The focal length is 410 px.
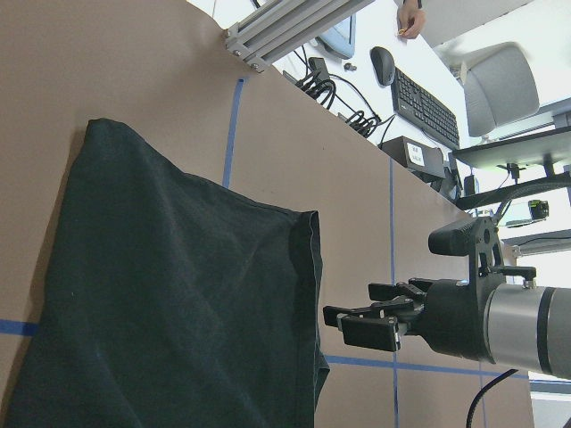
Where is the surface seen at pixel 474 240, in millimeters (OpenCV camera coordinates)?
(161, 20, 355)

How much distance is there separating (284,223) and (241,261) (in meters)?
0.09

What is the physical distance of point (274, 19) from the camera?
0.49m

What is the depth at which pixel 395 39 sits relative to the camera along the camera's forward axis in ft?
4.14

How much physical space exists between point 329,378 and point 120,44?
1.613 ft

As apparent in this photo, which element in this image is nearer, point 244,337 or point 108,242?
point 108,242

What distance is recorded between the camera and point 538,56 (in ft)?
7.26

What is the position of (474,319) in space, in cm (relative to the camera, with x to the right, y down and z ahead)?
(16.3, 9.0, 35.9)

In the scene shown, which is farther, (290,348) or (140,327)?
(290,348)

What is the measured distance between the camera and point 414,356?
2.516ft

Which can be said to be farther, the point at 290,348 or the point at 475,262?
the point at 290,348

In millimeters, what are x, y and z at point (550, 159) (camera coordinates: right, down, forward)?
(686, -148, 1070)

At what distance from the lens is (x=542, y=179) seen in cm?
113.1

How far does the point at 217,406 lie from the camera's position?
16.68 inches

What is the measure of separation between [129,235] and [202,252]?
0.09m

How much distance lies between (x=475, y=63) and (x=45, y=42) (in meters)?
2.38

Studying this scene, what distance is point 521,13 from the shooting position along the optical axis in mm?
1968

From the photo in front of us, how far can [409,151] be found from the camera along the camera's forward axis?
102.1 cm

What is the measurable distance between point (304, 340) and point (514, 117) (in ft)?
7.88

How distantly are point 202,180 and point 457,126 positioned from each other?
127.8 cm

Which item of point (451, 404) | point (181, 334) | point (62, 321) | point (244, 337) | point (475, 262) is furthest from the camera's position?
point (451, 404)

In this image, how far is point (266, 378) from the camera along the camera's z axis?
1.588 feet

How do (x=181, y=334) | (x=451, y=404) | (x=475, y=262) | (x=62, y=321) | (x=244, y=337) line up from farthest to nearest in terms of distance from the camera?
(x=451, y=404)
(x=244, y=337)
(x=181, y=334)
(x=475, y=262)
(x=62, y=321)
